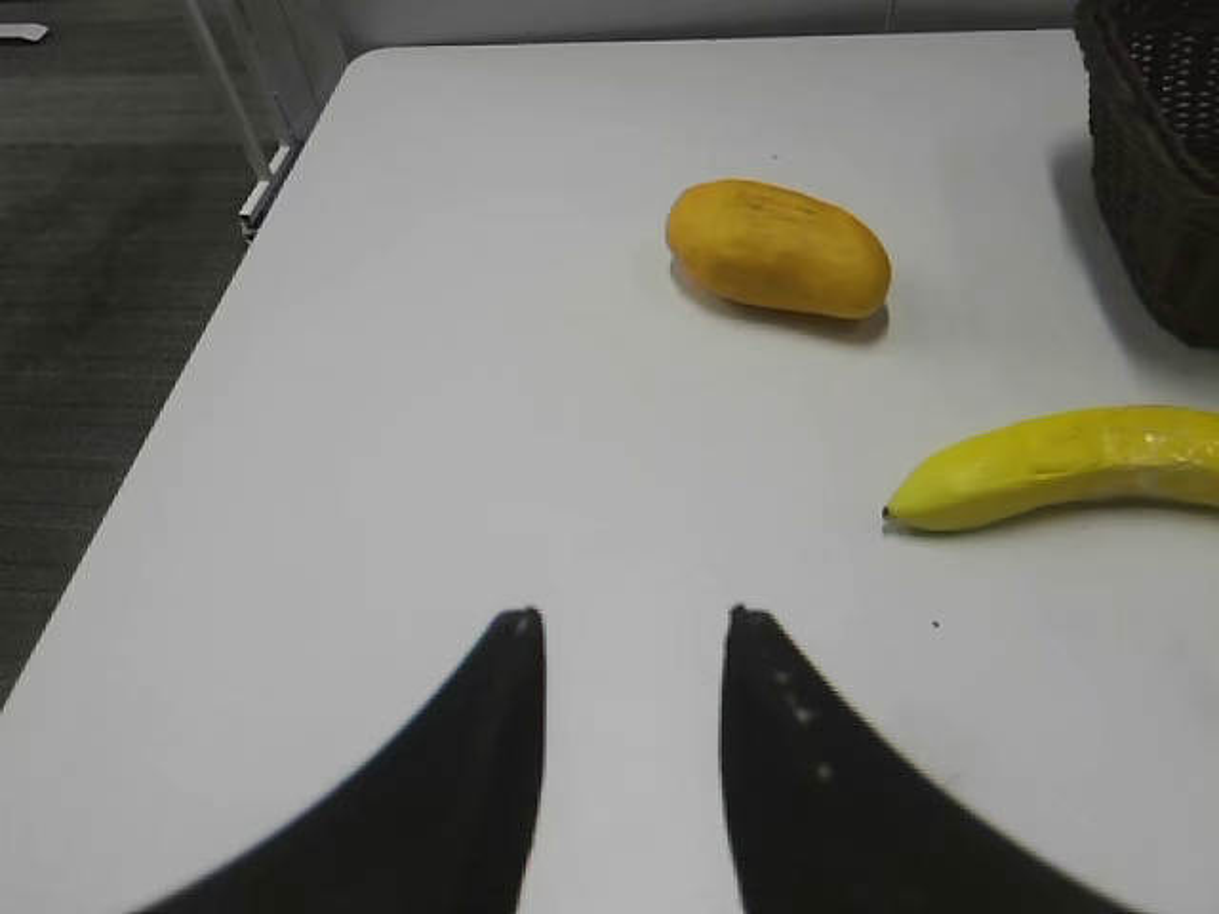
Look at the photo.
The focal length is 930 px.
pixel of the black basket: column 1157, row 155
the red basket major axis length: Not in view.
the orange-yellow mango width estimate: 2.3 inches.
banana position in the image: column 1058, row 467
